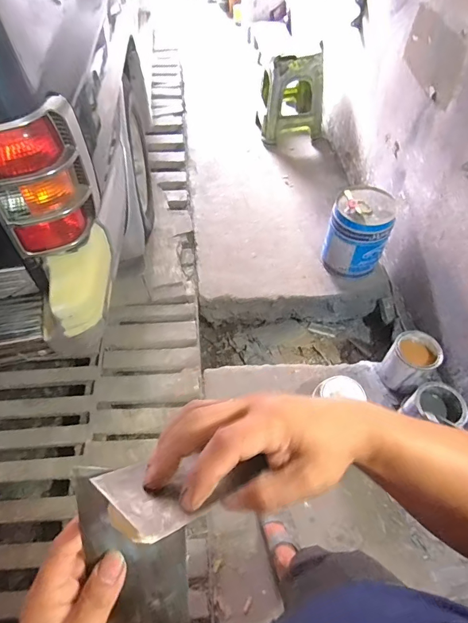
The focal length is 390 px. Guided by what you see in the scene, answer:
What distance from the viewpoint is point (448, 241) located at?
1.516 meters

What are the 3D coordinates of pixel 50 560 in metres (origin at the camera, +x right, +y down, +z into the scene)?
(-0.126, 0.171, 0.259)

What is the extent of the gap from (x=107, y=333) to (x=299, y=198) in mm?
1419

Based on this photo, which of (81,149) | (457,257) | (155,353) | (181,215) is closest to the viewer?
(81,149)

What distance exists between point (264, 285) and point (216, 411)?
1791 mm

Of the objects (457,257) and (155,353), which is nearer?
(457,257)

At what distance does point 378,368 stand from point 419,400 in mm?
262

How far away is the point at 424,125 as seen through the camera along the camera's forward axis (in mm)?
1624

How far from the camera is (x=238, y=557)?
1194mm

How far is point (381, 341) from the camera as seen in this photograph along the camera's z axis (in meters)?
1.985

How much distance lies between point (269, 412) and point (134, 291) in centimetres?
172.7

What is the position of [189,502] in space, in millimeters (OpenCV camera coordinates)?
(-26, 108, 216)

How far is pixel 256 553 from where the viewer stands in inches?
46.56

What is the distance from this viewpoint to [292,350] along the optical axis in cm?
195.9

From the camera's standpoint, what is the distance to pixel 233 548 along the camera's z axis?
1.205 meters

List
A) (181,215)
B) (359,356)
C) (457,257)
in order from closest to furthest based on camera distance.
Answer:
(457,257), (359,356), (181,215)

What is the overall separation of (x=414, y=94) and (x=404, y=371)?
3.772 ft

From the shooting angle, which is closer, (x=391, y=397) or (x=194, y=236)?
(x=391, y=397)

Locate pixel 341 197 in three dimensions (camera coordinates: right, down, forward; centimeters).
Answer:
(48.4, -51.2, 178.0)

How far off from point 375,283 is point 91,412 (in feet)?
4.631

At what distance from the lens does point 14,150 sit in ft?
2.641

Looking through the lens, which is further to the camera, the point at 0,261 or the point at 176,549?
the point at 0,261

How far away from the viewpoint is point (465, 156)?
1381 millimetres
